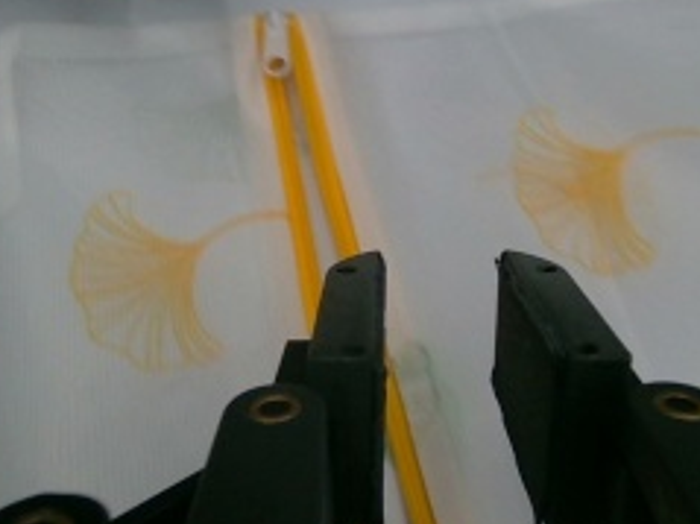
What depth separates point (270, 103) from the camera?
0.199 meters

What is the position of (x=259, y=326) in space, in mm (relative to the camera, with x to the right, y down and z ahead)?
(-24, 17, 170)

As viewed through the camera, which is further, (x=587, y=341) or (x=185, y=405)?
(x=185, y=405)

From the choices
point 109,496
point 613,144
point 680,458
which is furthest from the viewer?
point 613,144

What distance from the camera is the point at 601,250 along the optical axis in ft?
0.624

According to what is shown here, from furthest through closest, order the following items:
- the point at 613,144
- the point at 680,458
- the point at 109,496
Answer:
the point at 613,144 > the point at 109,496 > the point at 680,458

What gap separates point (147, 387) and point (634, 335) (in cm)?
13.5

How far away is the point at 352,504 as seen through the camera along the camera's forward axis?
7.4cm

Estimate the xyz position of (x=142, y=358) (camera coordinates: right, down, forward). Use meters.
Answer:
(-0.052, 0.024, 0.163)

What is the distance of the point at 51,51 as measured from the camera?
19.9 centimetres

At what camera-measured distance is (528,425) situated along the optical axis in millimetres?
82

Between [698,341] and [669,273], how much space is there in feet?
0.072

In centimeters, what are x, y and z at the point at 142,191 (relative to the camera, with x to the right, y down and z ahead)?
(-5.8, -2.0, 18.2)

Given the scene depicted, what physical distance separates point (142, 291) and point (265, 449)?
117mm

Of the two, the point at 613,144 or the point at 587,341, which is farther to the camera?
the point at 613,144

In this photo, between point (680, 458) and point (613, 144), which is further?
point (613, 144)

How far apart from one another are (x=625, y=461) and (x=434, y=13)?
18.8 centimetres

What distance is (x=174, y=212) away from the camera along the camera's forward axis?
18.1cm

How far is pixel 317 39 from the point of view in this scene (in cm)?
21.2

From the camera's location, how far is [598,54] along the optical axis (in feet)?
0.731

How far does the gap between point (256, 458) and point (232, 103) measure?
0.506ft

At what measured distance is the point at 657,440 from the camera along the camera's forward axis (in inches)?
2.42

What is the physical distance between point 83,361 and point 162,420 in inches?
0.98
